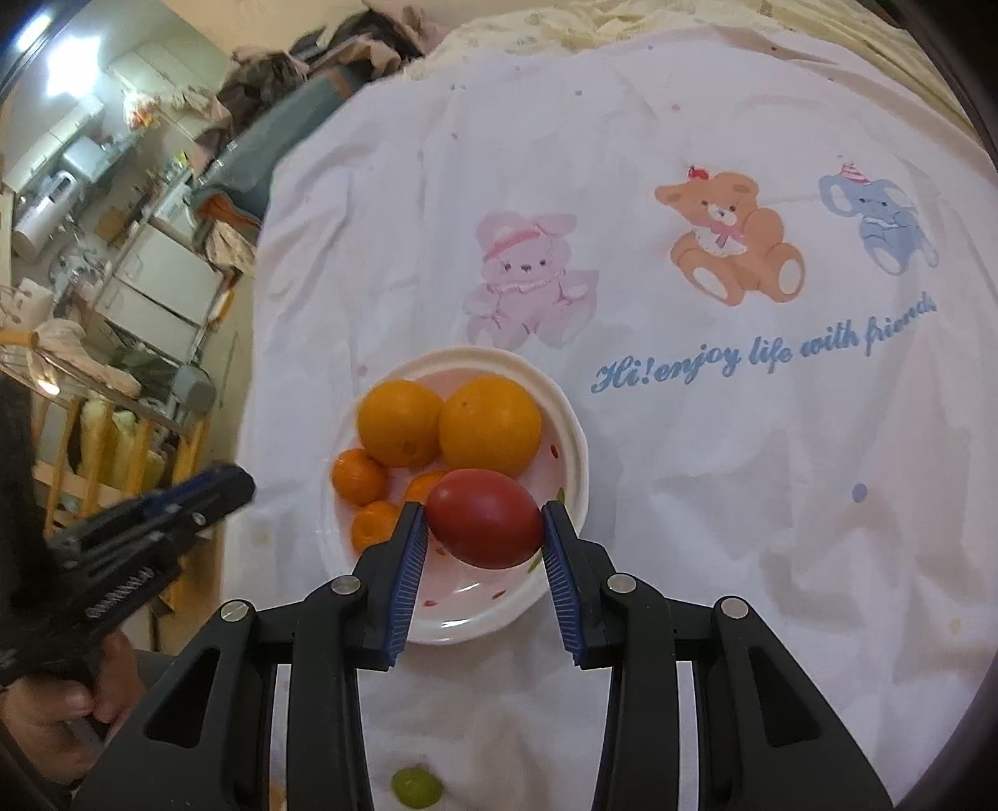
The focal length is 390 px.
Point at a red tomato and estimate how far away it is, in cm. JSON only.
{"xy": [483, 516], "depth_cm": 10.7}
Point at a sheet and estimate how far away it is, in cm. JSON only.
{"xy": [771, 342], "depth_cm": 18.4}
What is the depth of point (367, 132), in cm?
46.7
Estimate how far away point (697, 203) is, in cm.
23.3
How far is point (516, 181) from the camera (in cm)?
33.3
